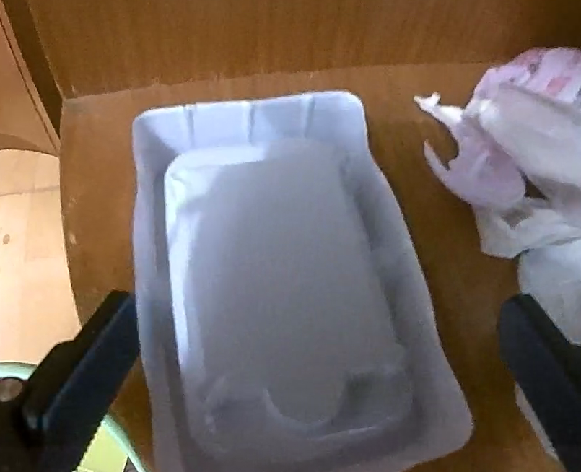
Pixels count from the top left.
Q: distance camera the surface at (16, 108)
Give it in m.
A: The depth is 0.500 m.
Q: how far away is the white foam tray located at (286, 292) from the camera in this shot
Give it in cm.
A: 11.0 cm from the camera.
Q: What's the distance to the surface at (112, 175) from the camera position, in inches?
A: It's roughly 6.2 in from the lens.
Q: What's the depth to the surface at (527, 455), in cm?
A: The camera is 11.8 cm from the surface at (527, 455).
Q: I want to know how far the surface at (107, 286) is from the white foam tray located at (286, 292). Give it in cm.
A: I'd say 6.5 cm.
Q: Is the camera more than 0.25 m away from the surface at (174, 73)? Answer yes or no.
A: no
